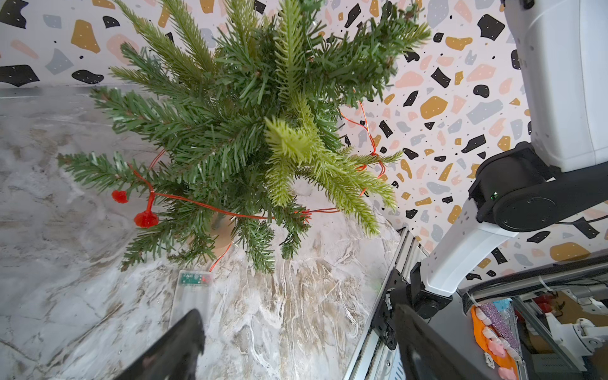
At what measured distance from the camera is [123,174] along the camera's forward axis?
0.191 metres

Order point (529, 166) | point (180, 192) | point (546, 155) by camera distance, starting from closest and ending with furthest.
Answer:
point (180, 192) < point (546, 155) < point (529, 166)

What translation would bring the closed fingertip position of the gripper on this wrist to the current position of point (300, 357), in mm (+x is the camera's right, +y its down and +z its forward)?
(1, 211, 280)

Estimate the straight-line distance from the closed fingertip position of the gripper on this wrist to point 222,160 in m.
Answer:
0.141

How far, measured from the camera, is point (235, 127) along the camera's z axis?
18.1 cm

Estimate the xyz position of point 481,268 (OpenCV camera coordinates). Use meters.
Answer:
(0.574, 0.209, 0.676)

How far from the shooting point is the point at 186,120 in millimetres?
184

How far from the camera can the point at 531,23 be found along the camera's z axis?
178mm

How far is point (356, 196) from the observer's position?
14.6cm

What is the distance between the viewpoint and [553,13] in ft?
0.559

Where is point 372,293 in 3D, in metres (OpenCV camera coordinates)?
(0.182, 0.225, 0.537)

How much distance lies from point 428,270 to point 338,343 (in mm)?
226

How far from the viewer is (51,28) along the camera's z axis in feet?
1.147

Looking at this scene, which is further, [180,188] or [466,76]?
[466,76]

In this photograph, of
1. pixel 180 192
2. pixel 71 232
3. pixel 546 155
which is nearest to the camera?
pixel 180 192

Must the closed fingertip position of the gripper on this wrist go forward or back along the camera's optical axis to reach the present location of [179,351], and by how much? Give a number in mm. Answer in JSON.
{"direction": "back", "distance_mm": 18}

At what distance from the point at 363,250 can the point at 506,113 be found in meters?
0.492

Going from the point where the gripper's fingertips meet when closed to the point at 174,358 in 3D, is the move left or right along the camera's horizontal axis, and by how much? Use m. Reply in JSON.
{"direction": "left", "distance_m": 0.044}

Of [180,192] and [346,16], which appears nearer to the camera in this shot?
[180,192]

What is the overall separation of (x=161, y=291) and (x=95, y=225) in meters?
0.135

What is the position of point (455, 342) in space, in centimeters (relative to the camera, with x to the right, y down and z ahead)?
(43.8, 38.0, 59.9)

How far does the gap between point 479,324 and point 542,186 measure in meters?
0.677

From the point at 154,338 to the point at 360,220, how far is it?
12.79 inches

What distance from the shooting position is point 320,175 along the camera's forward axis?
141 millimetres

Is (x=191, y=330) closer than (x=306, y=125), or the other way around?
(x=191, y=330)

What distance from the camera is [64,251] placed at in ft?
0.947

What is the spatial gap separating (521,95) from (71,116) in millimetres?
963
